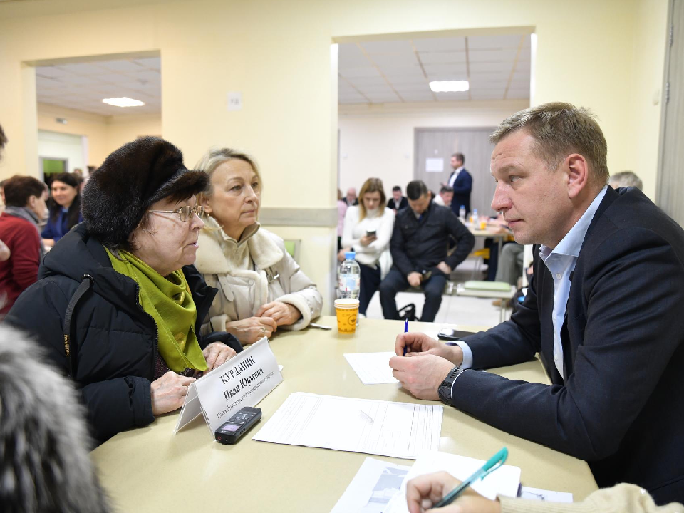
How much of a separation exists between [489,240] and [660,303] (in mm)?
7096

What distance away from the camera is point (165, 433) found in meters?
1.12

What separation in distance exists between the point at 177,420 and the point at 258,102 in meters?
3.80

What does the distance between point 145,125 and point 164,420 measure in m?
12.9

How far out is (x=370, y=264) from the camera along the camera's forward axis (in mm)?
4723

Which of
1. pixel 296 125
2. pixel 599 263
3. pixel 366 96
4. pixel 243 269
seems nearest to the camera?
pixel 599 263

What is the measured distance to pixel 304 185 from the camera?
4.48 metres

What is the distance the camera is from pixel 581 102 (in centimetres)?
381

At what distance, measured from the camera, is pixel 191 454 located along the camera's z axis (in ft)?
3.39

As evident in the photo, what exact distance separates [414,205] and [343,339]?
9.88 ft

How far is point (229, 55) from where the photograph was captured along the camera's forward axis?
450 cm

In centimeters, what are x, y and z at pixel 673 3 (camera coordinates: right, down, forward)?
(183, -139, 275)

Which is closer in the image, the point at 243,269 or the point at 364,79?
the point at 243,269

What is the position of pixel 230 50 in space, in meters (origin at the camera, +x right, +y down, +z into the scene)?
(-1.01, -1.86, 4.50)

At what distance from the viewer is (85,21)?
15.7 ft

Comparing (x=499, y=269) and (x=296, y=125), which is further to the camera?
(x=499, y=269)

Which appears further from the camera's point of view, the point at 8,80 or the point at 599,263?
the point at 8,80

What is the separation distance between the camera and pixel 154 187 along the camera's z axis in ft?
4.54

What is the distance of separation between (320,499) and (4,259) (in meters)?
2.56

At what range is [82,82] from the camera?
28.5ft

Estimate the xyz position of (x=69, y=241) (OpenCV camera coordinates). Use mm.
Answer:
(-707, -38, 1292)

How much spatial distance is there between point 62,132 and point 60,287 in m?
12.4

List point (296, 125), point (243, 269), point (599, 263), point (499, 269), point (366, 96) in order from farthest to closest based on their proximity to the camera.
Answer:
1. point (366, 96)
2. point (499, 269)
3. point (296, 125)
4. point (243, 269)
5. point (599, 263)
